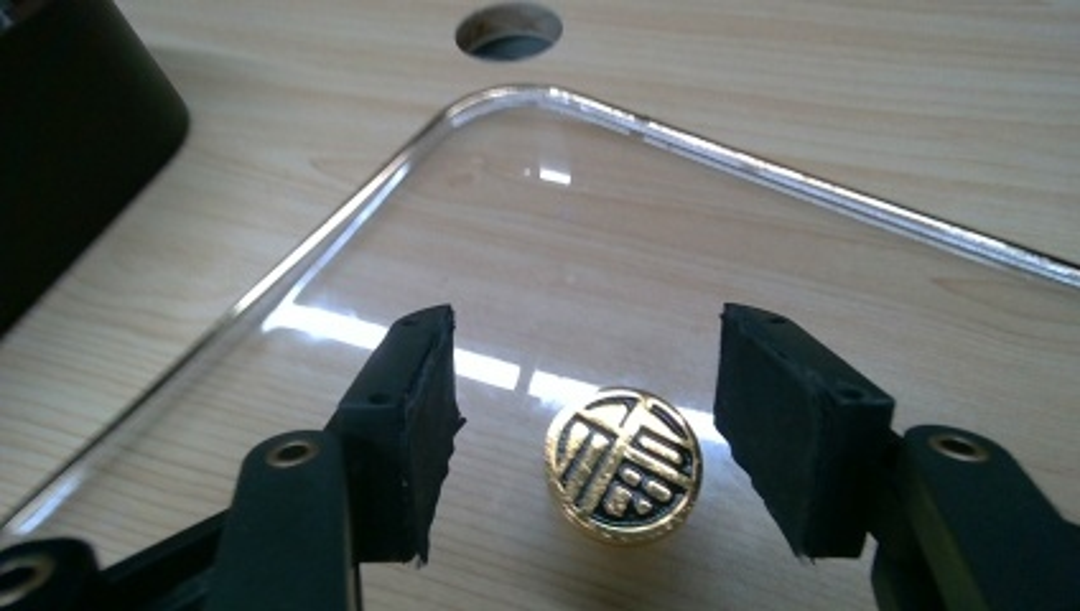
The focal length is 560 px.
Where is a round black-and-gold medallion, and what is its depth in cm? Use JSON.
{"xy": [625, 451], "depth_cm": 12.9}
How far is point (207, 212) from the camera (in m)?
0.205
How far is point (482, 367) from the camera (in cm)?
16.2
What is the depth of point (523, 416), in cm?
15.3
